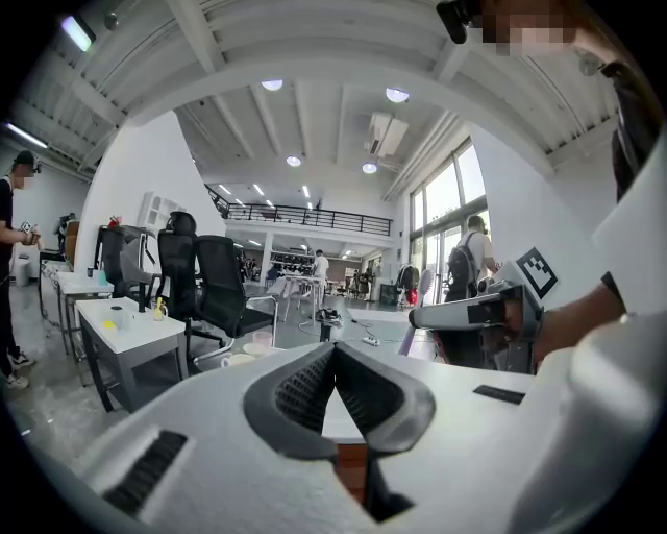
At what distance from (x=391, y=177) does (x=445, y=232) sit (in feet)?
13.19

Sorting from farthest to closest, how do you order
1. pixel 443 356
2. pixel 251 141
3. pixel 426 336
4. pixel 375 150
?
pixel 251 141
pixel 375 150
pixel 426 336
pixel 443 356

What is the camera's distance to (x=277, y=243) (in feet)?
22.50

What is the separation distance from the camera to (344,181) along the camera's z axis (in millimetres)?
6401

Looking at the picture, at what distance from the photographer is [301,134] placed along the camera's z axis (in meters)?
4.79

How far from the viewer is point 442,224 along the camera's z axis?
146.64 inches

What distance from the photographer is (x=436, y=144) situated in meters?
3.24

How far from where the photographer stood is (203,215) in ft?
11.15

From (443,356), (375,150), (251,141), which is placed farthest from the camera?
(251,141)

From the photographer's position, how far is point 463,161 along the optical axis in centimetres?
284.6

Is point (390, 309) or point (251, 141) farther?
point (251, 141)

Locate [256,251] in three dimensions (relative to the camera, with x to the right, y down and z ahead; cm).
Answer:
(-354.4, -60.8, 686.2)

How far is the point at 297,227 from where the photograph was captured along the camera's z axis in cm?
636.8

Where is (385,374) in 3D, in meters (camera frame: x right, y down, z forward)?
(0.024, 0.051, 0.063)

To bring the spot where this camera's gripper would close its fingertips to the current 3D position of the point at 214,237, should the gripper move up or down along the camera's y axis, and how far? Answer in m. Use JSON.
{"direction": "up", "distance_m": 0.215}

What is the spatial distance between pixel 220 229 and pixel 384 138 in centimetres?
594.4

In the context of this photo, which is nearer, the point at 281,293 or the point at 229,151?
the point at 281,293

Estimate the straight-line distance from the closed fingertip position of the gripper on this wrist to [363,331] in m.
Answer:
2.57

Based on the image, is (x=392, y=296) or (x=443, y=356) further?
(x=392, y=296)

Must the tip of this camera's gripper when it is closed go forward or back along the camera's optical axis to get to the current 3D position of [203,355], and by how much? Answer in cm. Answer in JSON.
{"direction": "forward", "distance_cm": 87.9}

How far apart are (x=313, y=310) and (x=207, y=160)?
26.620ft

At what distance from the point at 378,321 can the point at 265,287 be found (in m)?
4.37

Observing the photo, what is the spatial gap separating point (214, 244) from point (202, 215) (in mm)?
3921

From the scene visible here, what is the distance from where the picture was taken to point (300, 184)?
6.29 meters

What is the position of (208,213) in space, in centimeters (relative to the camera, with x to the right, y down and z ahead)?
(-349.7, -145.5, 363.6)

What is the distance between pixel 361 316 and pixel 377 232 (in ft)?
13.85

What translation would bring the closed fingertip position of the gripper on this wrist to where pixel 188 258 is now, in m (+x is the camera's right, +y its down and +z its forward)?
(-1.085, -0.104, 0.813)
